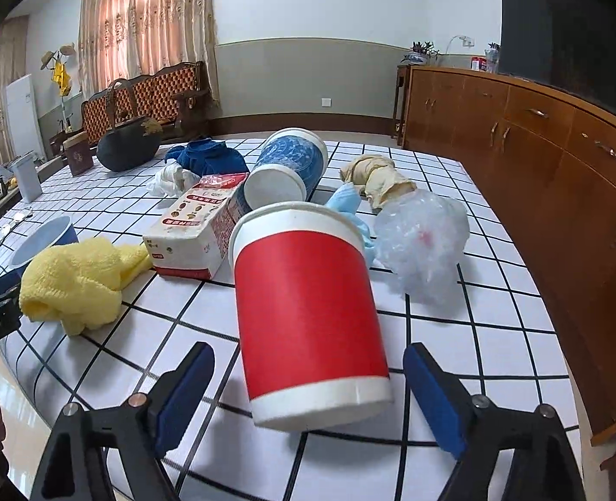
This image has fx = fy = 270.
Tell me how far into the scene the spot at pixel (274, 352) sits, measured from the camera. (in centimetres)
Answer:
7.7 cm.
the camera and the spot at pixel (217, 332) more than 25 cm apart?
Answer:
No.
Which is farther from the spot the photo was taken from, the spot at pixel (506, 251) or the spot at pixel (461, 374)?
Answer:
The spot at pixel (506, 251).
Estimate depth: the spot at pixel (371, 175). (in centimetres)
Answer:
24.3 cm.
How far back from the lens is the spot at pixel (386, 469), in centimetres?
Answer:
8.0 cm.
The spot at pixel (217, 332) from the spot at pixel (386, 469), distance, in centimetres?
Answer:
11.5 cm.
